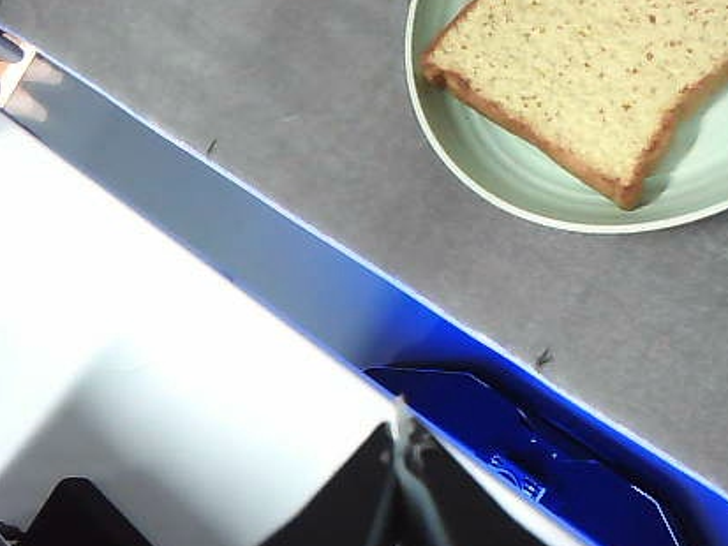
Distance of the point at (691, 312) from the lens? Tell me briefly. Maybe 313mm.
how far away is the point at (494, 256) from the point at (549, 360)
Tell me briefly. Around 54mm.
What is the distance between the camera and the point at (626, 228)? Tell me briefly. It's 313mm away.
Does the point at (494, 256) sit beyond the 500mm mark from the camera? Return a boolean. false
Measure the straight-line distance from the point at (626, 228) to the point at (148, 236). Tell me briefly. About 264mm, straight-line.
